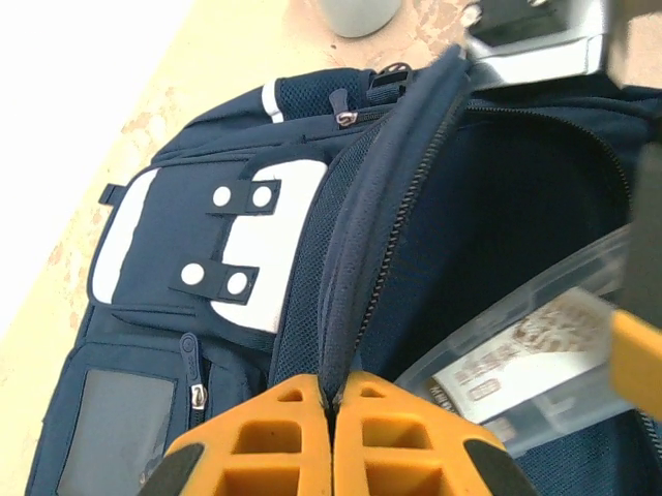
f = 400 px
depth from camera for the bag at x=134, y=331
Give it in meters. 0.270
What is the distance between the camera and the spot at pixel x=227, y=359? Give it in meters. 0.225
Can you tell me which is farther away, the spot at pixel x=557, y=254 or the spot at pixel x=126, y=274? spot at pixel x=126, y=274
